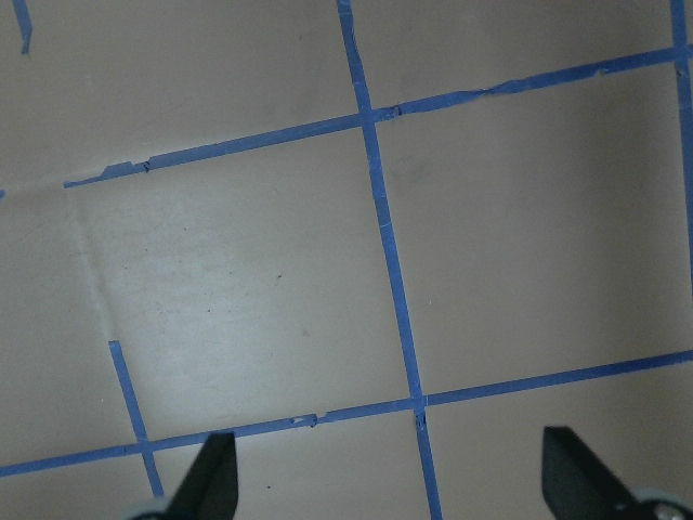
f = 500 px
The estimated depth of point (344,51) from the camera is 0.384 metres.
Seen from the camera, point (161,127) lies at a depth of 0.400 metres.
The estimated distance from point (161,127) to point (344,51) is 0.156 metres.
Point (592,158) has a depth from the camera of 0.392 metres.
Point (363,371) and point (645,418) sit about 0.246 metres from each other.
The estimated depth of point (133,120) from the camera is 0.400 metres.
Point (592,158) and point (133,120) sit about 0.362 metres from each other.
